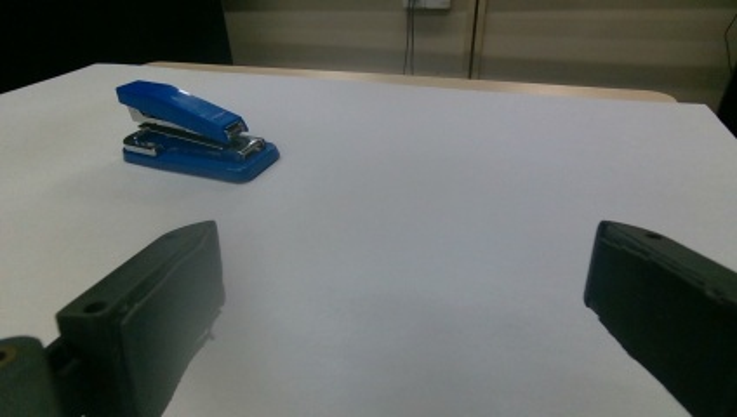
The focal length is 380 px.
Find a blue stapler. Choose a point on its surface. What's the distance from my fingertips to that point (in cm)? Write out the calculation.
Where the fingertips would meet: at (397, 230), depth ≈ 11.2 cm
Blue stapler: at (193, 139), depth ≈ 28.8 cm
Forward = object depth - fingertip depth = 28.8 - 11.2 = 17.6 cm
Right of the fingertips ≈ -14.2 cm
Down from the fingertips ≈ -5.9 cm
Distance = √(forward² + right² + down²) = √(17.6² + (-14.2)² + (-5.9)²) = 23.4 cm
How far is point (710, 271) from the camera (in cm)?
6.7
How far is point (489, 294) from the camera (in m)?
0.179
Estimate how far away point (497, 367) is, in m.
0.150
